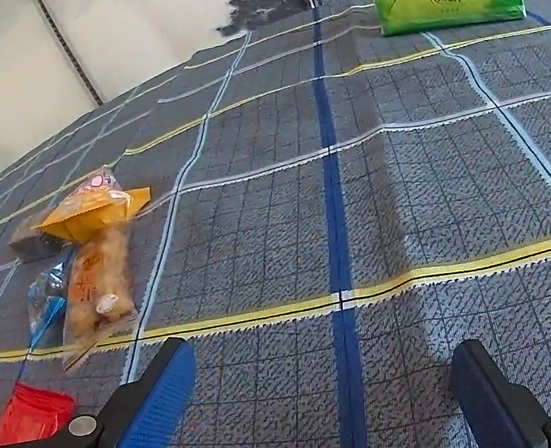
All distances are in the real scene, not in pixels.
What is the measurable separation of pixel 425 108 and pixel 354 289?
0.134m

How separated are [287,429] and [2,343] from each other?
0.809ft

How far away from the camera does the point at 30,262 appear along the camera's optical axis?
0.317m

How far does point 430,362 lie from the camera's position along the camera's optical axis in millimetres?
119

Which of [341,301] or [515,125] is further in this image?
[515,125]

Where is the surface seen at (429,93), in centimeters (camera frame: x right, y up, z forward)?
(9.7, 8.5, 23.6)

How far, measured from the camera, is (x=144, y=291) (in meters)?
0.212

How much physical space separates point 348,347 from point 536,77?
0.678ft

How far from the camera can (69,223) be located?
24.8cm

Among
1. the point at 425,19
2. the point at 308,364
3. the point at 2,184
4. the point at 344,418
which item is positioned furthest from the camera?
the point at 2,184

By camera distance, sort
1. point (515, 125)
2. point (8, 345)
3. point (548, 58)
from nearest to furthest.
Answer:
1. point (515, 125)
2. point (548, 58)
3. point (8, 345)

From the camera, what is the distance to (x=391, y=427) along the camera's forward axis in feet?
0.362

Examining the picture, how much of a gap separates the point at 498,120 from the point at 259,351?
0.170m

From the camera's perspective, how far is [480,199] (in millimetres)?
158

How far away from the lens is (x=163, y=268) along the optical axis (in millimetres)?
220

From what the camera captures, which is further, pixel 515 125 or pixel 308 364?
pixel 515 125

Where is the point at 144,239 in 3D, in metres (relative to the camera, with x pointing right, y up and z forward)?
(-0.085, -0.009, 0.251)

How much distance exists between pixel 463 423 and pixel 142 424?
89mm

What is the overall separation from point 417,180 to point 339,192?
0.039 metres

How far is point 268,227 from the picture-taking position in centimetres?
20.5

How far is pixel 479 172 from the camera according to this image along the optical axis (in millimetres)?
170

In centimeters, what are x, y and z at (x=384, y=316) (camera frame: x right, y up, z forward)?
(3.9, -3.4, 13.9)

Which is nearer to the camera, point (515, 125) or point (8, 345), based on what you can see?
point (515, 125)
